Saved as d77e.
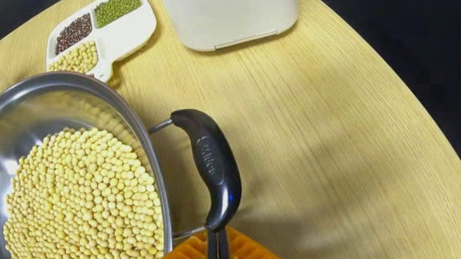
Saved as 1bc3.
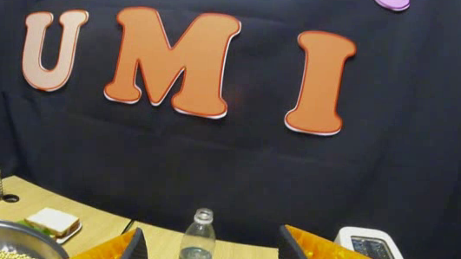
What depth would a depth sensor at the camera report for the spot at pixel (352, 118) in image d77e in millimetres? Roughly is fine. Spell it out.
one hundred ninety-eight millimetres

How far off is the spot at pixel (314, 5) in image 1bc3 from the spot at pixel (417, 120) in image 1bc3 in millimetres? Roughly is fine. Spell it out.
four hundred seventy-six millimetres

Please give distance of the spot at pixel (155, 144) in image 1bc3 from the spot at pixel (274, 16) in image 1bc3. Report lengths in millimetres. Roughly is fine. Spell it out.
five hundred thirteen millimetres

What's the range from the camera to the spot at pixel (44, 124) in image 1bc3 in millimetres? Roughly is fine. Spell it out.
seven hundred eighty millimetres

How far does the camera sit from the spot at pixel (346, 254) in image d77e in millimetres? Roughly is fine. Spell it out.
one hundred fifty-seven millimetres

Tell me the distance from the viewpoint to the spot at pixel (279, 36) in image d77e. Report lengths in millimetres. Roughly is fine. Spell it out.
two hundred forty-five millimetres

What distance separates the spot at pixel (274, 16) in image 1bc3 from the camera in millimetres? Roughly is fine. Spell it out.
six hundred sixty millimetres

